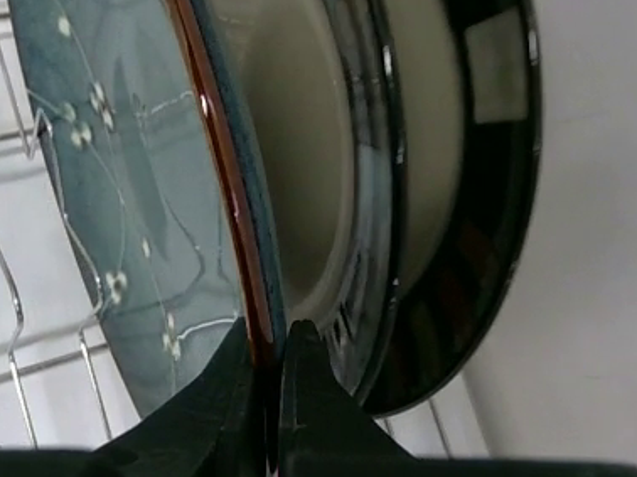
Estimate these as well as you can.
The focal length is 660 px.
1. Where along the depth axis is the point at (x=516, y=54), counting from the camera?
159mm from the camera.
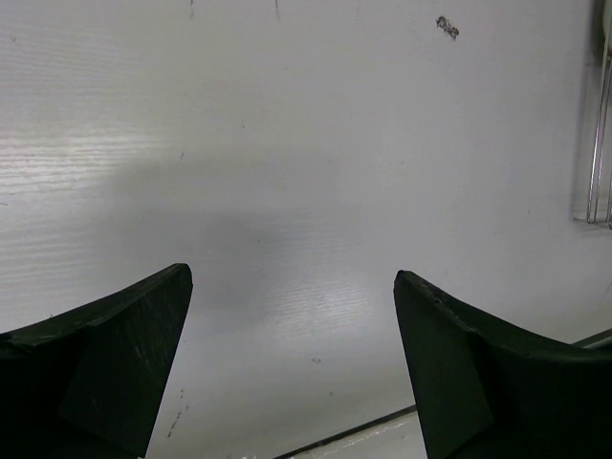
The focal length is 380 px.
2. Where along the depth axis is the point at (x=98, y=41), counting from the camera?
238mm from the camera.
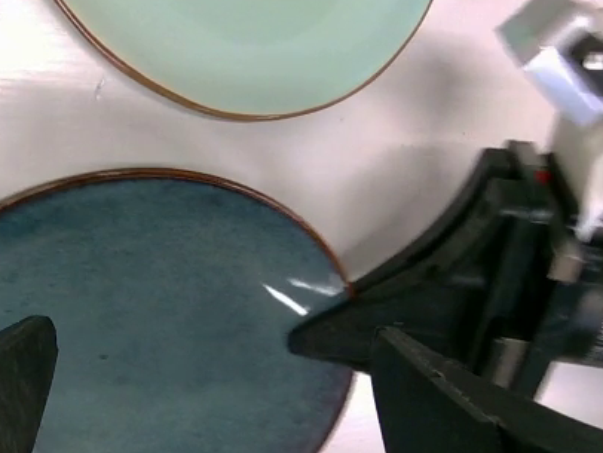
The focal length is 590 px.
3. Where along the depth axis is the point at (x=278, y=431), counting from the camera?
291mm from the camera.
